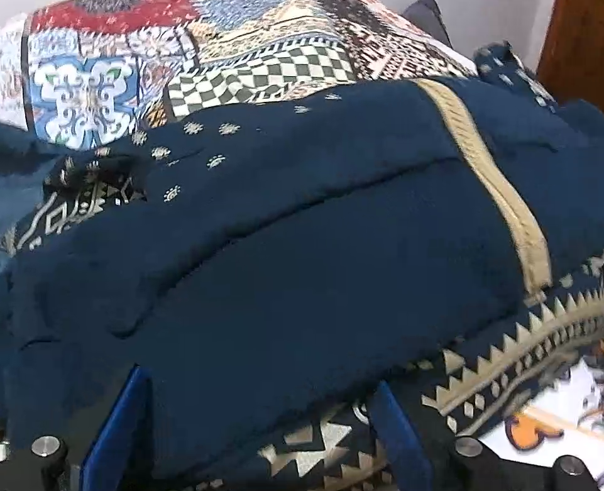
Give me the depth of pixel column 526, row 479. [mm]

63mm.

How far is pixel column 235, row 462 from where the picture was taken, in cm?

9.4cm.

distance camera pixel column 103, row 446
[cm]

6.7cm.

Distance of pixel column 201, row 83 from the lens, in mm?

353mm.

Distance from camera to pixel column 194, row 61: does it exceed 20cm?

Yes.

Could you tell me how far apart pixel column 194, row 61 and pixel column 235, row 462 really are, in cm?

41.5cm.

